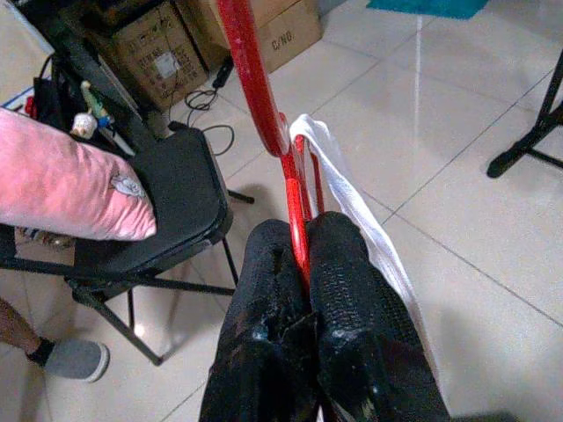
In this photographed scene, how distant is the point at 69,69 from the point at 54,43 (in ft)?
0.389

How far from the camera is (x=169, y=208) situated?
0.806 metres

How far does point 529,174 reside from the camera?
0.971m

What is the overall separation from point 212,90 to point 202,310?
3.503ft

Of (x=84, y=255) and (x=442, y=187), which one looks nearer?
(x=84, y=255)

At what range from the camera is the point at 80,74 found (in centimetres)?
135.5

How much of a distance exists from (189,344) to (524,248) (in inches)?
35.90

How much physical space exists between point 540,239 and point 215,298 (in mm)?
874

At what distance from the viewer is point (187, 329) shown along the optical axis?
41.46 inches

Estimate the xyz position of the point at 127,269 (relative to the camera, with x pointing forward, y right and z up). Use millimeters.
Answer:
(748, -333, -128)

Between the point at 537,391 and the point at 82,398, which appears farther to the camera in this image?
the point at 82,398

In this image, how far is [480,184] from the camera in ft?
3.259

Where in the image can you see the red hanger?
(255, 98)

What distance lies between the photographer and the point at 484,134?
108.9 centimetres

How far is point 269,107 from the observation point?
62mm

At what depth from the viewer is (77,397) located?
3.456 feet

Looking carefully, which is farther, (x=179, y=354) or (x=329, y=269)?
(x=179, y=354)

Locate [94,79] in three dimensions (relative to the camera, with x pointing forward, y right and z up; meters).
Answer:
(1.420, -0.769, 0.515)
